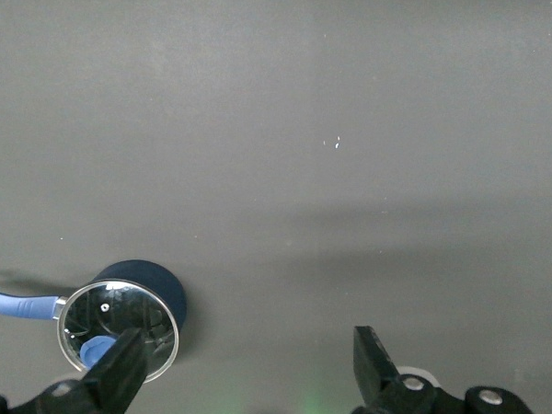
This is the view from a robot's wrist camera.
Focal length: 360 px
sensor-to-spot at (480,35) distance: 49.1 cm
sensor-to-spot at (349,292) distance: 58.3 cm
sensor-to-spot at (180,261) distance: 56.3 cm
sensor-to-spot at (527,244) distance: 57.0 cm
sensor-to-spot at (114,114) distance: 50.5 cm
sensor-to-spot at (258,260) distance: 56.6 cm
